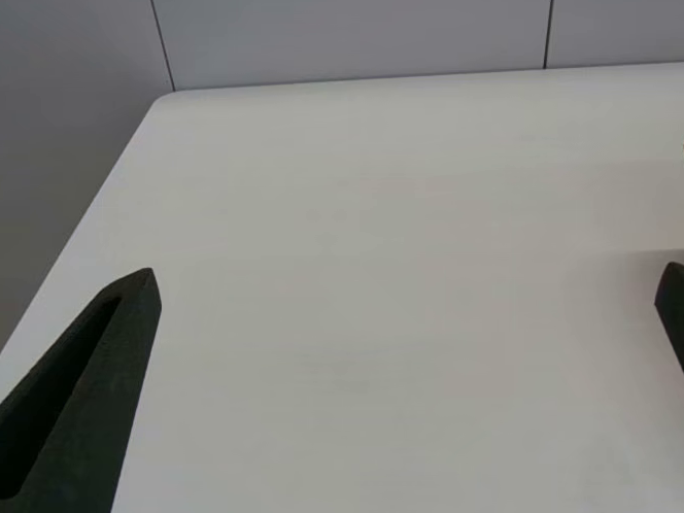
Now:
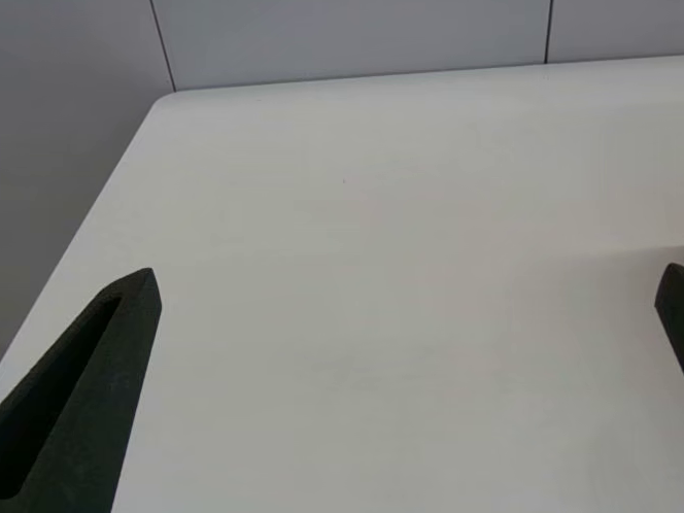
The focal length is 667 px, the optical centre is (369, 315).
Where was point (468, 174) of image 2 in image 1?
[466, 177]
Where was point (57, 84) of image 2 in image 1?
[56, 82]
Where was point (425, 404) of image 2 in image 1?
[423, 405]
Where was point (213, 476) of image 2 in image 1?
[211, 475]
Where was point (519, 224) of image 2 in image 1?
[517, 227]
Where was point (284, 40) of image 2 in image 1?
[284, 41]
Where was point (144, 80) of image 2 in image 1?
[143, 80]
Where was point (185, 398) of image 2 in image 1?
[184, 397]
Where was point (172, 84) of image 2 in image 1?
[171, 84]
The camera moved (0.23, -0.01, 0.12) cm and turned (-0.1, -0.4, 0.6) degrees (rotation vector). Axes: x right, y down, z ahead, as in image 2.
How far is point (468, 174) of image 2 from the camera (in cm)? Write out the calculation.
Match in image 1: (466, 177)
Lens distortion: small
With the camera's turn undone = (466, 177) rotated by (0.1, 0.4, -0.6) degrees = (469, 175)
Disparity in x = 469 - 468 = 1 px, too small to triangulate
Depth ≈ 55.2 cm
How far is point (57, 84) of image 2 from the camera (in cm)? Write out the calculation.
Match in image 1: (56, 82)
Lens distortion: small
With the camera's turn undone = (56, 82) rotated by (0.1, 0.4, -0.6) degrees = (59, 85)
Disparity in x = 59 - 57 = 2 px, too small to triangulate
Depth ≈ 72.5 cm
